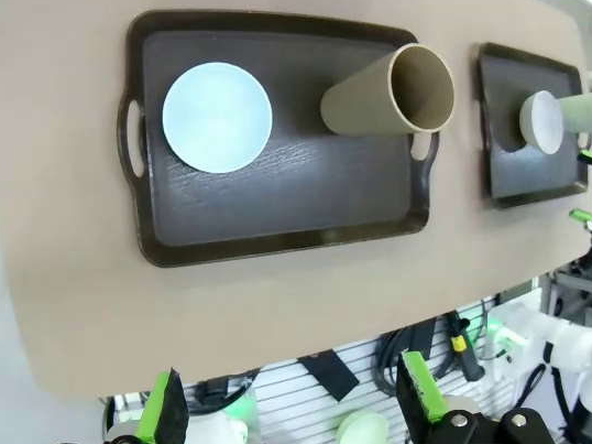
Question: If you cut the photo in half but wanted to keep the tan cup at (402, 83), which half would you throw away, right or left?
Answer: Left

Question: Someone facing the camera is told to glance toward the tan cup. With 12 o'clock straight ahead, should they glance nearer 9 o'clock or 3 o'clock?
Answer: 9 o'clock

